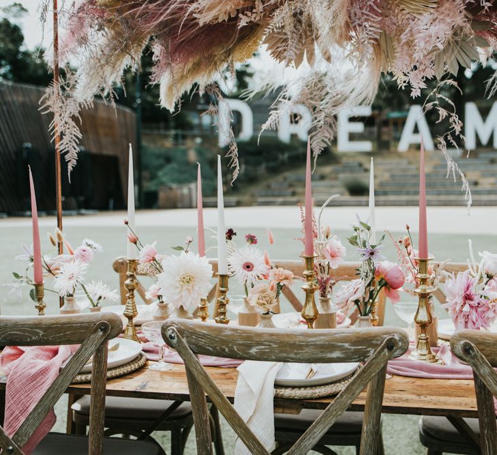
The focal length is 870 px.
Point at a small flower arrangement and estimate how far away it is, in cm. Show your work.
Pixel: (68, 271)
Endpoints: (16, 257), (116, 291)
Size in the image = √((116 - 16)² + (291 - 257)²) = 106 px
True size ≈ 28.2 cm
Depth = focal length · true size / size in the image = 870 · 28.2 / 106 = 231.5 cm
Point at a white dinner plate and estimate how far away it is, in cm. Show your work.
Pixel: (318, 378)
Endpoints: (275, 378), (356, 368)
Size in the image = √((356 - 275)² + (378 - 368)²) = 82 px
True size ≈ 18.1 cm
Depth = focal length · true size / size in the image = 870 · 18.1 / 82 = 192.0 cm
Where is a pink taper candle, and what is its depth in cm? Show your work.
Pixel: (422, 207)
Endpoints: (422, 136), (423, 258)
Size in the image = √((423 - 422)² + (258 - 136)²) = 122 px
True size ≈ 28.4 cm
Depth = focal length · true size / size in the image = 870 · 28.4 / 122 = 202.5 cm
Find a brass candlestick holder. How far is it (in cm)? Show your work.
Pixel: (424, 315)
Endpoints: (423, 259), (424, 360)
Size in the image = √((424 - 423)² + (360 - 259)²) = 101 px
True size ≈ 24.3 cm
Depth = focal length · true size / size in the image = 870 · 24.3 / 101 = 209.3 cm
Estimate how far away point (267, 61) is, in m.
2.38
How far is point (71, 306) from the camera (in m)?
2.29
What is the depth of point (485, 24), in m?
2.10
